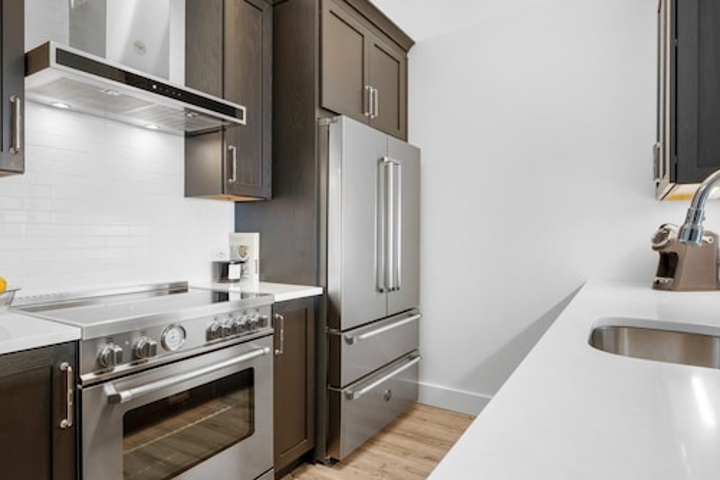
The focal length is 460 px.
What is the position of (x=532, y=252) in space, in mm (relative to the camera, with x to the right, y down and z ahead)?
(1084, 76, 2818)

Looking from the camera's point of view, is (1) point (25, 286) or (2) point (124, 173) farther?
(2) point (124, 173)

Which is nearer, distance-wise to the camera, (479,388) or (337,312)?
(337,312)

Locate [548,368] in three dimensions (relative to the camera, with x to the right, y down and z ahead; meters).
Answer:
(0.38, 0.26, 0.90)

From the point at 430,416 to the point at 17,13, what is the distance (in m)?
2.93

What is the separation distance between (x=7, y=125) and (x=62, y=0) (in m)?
0.80

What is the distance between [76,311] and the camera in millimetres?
1757

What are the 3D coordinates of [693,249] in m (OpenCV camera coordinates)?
(1.58, 0.04, 2.10)

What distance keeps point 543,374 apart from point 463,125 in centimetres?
244

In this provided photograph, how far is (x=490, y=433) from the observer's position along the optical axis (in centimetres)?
62

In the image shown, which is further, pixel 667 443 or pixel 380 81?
pixel 380 81

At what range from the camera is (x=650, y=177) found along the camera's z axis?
8.14 feet

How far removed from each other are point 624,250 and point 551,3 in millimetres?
1568

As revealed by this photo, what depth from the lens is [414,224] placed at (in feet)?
10.1

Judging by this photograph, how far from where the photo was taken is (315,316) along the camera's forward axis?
8.01 feet

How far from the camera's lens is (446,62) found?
3.11 m

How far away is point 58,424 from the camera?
1399 millimetres

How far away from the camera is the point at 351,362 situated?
2.47 m

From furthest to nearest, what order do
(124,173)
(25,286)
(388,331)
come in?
(388,331)
(124,173)
(25,286)

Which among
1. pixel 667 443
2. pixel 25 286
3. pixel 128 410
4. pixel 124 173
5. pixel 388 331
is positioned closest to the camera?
pixel 667 443

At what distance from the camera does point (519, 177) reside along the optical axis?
286 centimetres

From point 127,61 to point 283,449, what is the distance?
190 centimetres

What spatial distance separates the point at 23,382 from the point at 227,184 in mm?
1247
